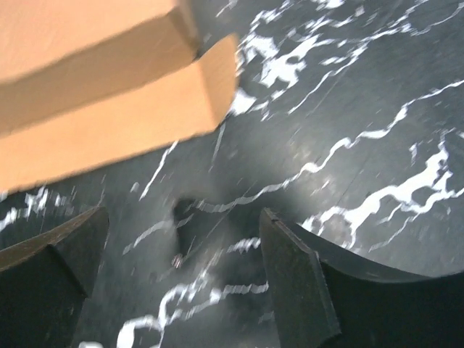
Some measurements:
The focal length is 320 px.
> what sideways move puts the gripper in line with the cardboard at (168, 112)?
Left 1.0cm.
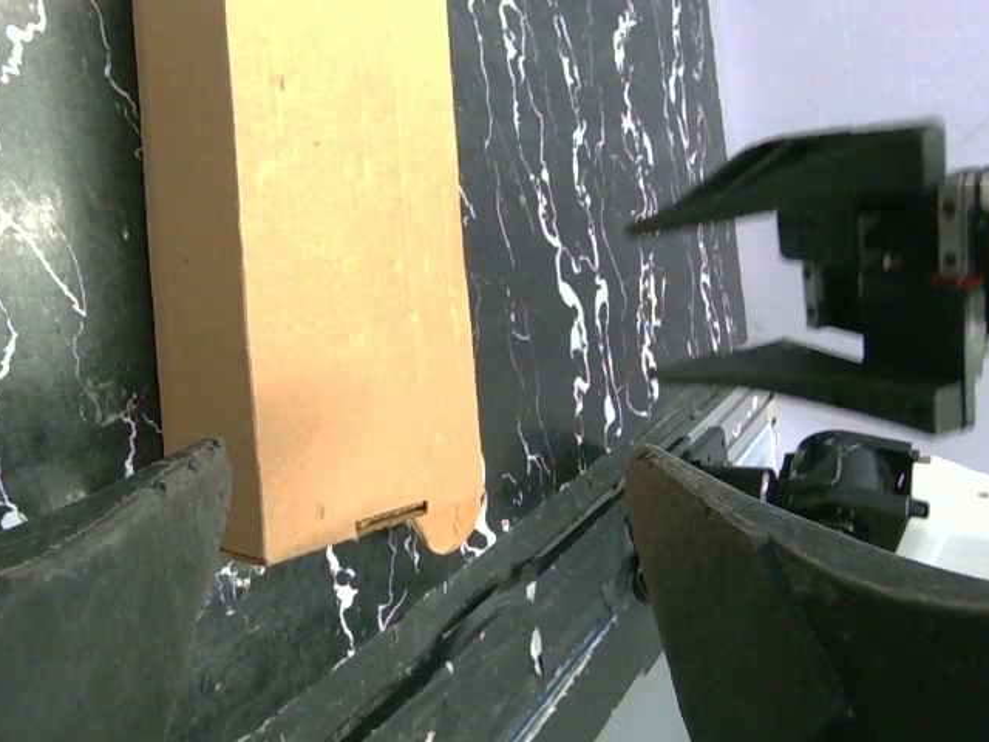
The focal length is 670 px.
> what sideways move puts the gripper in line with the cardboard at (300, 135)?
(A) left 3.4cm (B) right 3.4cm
(A) left 3.4cm
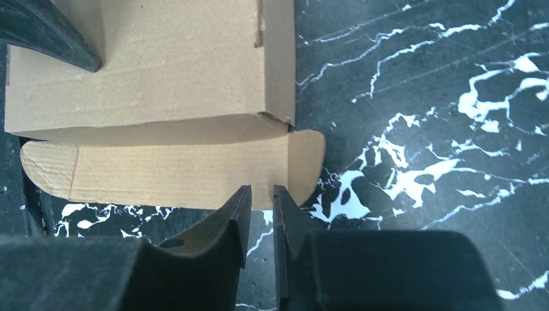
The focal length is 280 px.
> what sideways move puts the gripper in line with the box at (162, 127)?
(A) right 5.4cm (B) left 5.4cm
(B) left 5.4cm
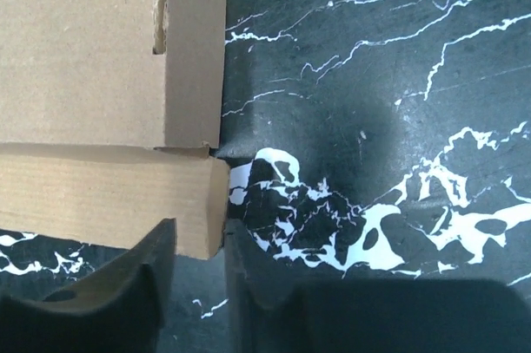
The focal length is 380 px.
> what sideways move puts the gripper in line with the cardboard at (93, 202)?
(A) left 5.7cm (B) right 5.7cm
(A) left 5.7cm
